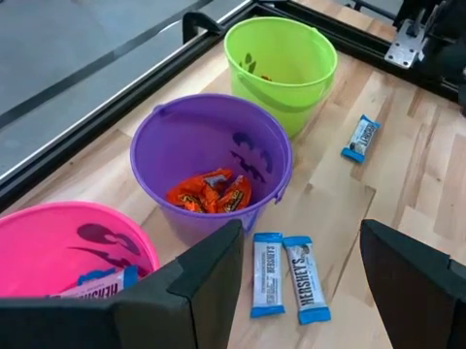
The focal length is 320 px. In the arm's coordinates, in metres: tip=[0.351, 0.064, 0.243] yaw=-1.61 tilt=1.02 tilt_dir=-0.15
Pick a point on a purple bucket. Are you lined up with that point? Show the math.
Purple bucket: pixel (155, 154)
Where the gripper would land if it went straight down: below the picture
Gap right in the picture ≈ -0.106 m
Gap up in the picture ≈ 0.162 m
Picture right, in the arm's axes = (cos(yaw), sin(yaw)) = (cos(-1.61), sin(-1.61)) = (-0.039, -0.999)
Picture up, in the arm's axes = (-sin(yaw), cos(yaw)) = (0.999, -0.039)
Move = gap right · picture right + gap up · picture up = -0.106 · (-0.039, -0.999) + 0.162 · (0.999, -0.039) = (0.166, 0.100) m
Goal = tip + move = (0.351, 0.064) + (0.166, 0.100) = (0.517, 0.164) m
Distance to move = √(0.166² + 0.100²) = 0.194 m
Lined up (within 0.02 m)? 0.194 ≥ 0.02, so no
